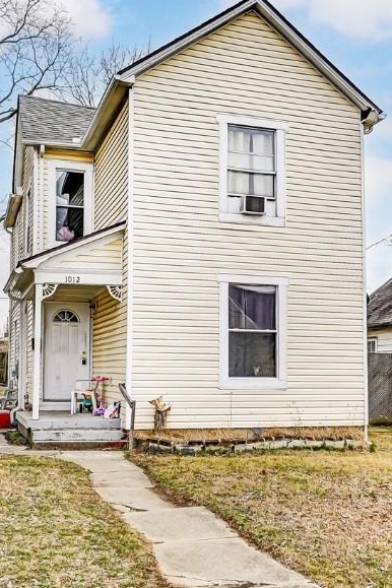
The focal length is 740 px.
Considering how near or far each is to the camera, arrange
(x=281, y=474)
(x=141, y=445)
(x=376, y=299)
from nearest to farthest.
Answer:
1. (x=281, y=474)
2. (x=141, y=445)
3. (x=376, y=299)

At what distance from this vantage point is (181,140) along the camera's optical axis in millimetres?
12323

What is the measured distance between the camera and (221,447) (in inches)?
463

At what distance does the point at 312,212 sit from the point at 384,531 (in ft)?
24.6

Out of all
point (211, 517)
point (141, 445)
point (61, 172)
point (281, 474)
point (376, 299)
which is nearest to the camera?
point (211, 517)

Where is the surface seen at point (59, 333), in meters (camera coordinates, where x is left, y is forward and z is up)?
(2.69, 14.67, -0.78)

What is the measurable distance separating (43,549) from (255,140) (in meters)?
8.93

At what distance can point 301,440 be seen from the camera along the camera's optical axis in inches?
491

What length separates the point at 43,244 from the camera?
15.5 m

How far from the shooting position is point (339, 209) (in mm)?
13319

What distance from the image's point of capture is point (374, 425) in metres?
20.4

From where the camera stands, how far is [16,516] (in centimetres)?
650

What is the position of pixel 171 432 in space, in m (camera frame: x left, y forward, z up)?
(0.40, 11.86, -2.19)

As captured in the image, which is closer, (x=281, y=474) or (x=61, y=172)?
(x=281, y=474)

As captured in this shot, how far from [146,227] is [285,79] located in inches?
151

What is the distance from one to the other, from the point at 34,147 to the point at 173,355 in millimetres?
6011

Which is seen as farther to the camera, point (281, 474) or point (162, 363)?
point (162, 363)

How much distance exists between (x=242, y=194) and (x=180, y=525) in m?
7.28

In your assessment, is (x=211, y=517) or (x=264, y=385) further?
(x=264, y=385)

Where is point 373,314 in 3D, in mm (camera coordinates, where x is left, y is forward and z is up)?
(-5386, 22518, -614)

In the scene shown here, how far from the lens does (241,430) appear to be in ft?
40.4

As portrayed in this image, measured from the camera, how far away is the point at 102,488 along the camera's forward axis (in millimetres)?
8212

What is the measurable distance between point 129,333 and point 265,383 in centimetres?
253
